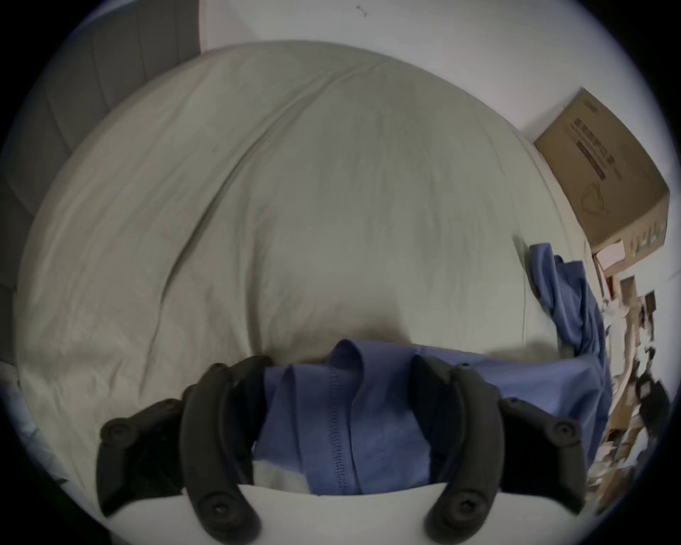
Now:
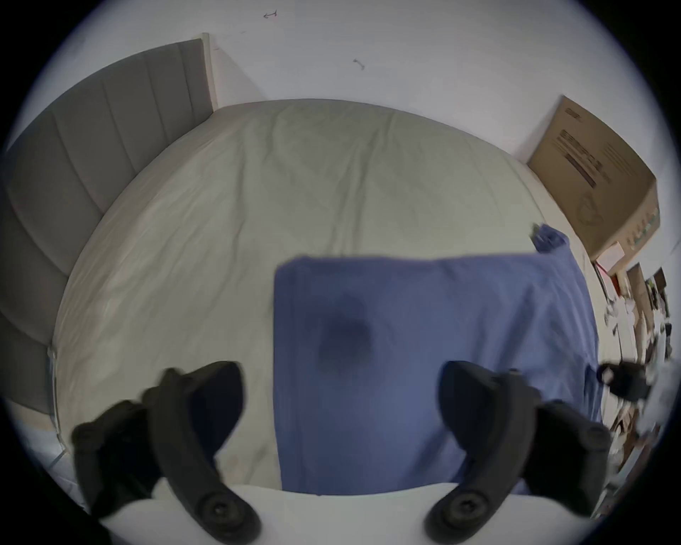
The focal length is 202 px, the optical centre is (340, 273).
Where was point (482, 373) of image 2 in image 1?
on the gripper
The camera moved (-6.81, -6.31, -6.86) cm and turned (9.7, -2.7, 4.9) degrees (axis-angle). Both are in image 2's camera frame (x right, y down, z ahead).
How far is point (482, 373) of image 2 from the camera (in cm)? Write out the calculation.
In image 1: it moves with the camera, so can't triangulate
Depth: about 6.5 cm
